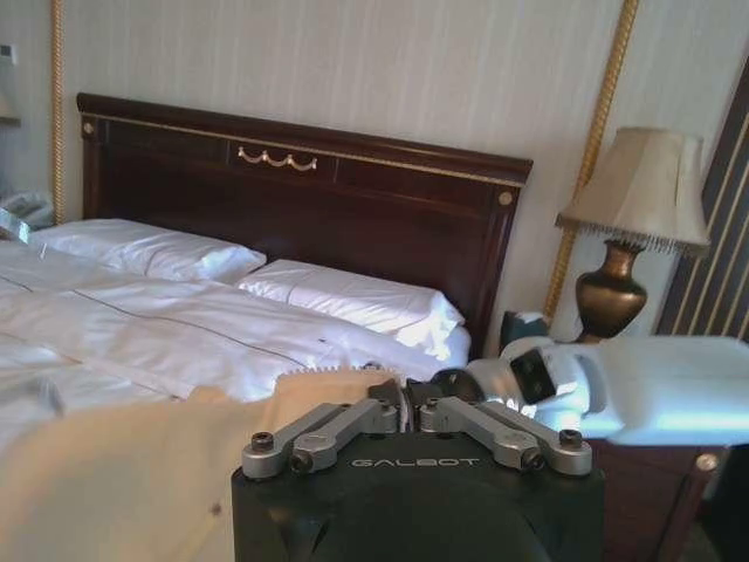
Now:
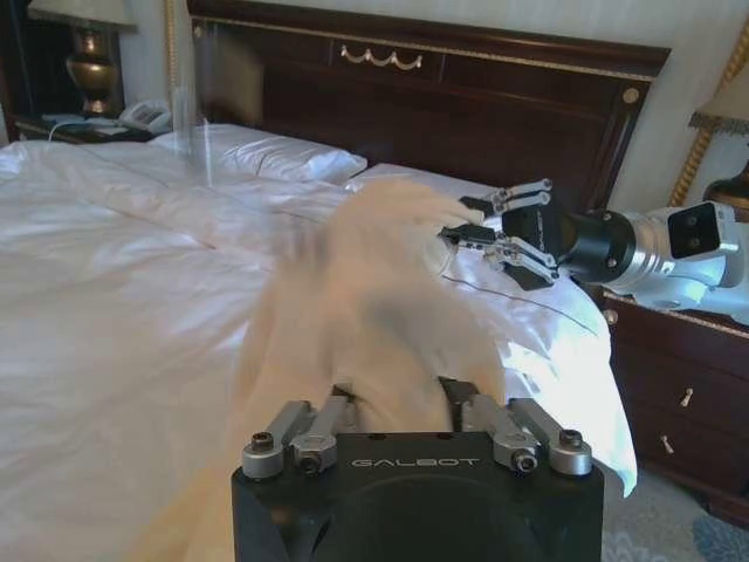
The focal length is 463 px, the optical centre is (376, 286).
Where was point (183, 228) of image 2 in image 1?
[41, 341]
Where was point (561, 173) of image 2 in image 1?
[454, 266]
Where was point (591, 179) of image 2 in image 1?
[479, 272]
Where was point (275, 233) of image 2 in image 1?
[152, 343]
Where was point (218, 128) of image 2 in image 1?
[106, 223]
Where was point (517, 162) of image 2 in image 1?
[412, 256]
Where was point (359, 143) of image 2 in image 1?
[258, 238]
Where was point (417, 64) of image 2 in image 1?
[312, 166]
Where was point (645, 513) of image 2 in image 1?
out of view
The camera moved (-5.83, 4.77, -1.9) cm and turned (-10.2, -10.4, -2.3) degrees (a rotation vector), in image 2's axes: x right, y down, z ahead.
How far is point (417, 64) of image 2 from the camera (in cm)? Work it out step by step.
In image 1: (312, 166)
Lens distortion: small
Corrected for the turn = (312, 166) rotated by (10.2, 10.4, 2.3) degrees = (402, 73)
Shift in x = 402 - 417 = -15 px
Pixels from centre = 402 - 376 = 26 px
Depth = (focal length * move right - pixels from centre * move ahead) / shift = (463 * (-5.83) - 26 * (-1.9)) / (-15) = (-2699.29 - (-49.4)) / (-15) = -2649.89 / (-15) = 176.7 cm
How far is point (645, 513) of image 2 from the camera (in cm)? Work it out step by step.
In image 1: out of view, so can't triangulate
Estimated depth ≈ 128.7 cm
